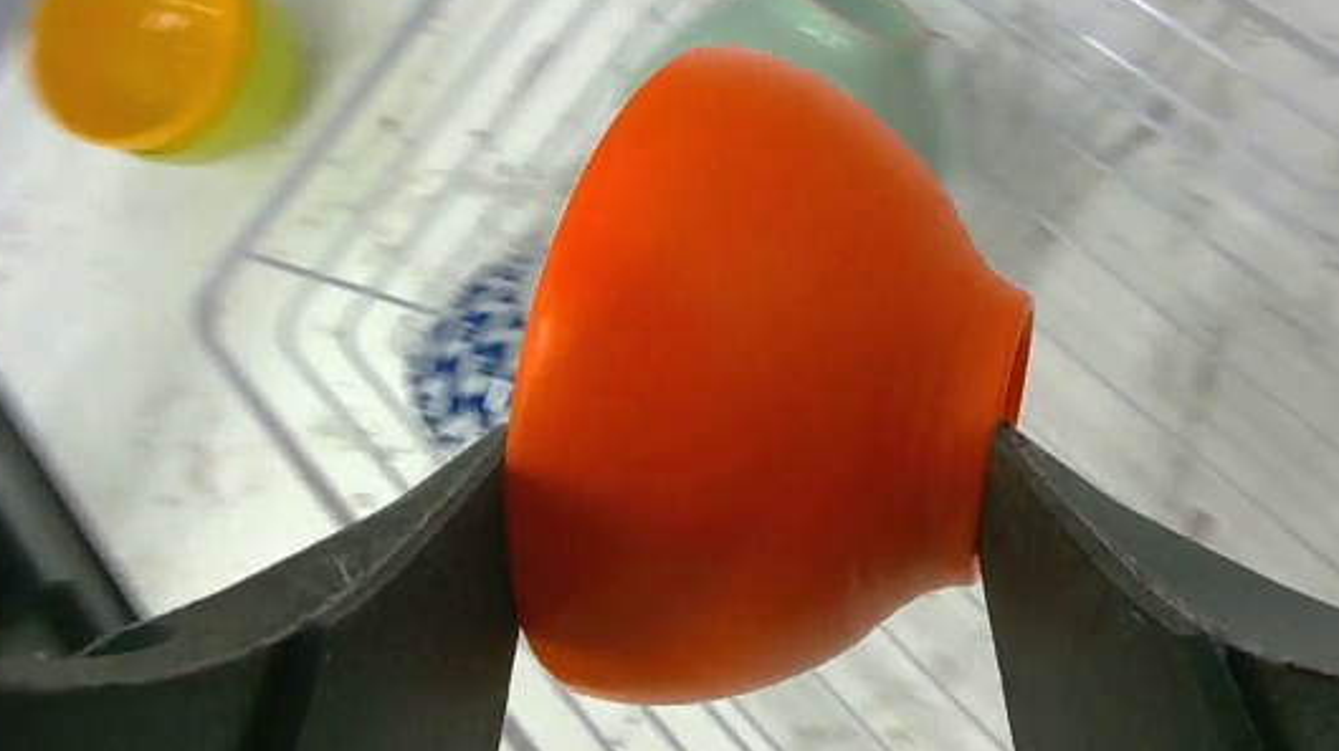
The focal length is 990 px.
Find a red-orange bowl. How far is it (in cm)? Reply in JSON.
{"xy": [722, 337], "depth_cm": 12.7}
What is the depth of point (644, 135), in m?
0.136
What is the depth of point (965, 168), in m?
0.399
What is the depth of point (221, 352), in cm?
52.3
